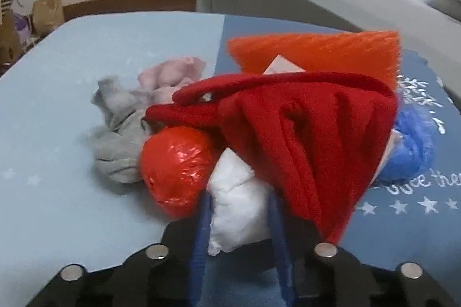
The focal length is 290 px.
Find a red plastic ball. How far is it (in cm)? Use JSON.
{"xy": [177, 170], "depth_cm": 12.8}
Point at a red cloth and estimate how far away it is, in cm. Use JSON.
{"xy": [315, 142], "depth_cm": 11.5}
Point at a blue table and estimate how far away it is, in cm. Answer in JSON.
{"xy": [8, 179], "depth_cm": 15.4}
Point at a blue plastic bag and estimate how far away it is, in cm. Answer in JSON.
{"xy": [412, 147], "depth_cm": 17.6}
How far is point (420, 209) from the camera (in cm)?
17.2
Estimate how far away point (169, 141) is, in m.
0.136
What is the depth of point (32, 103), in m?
0.223
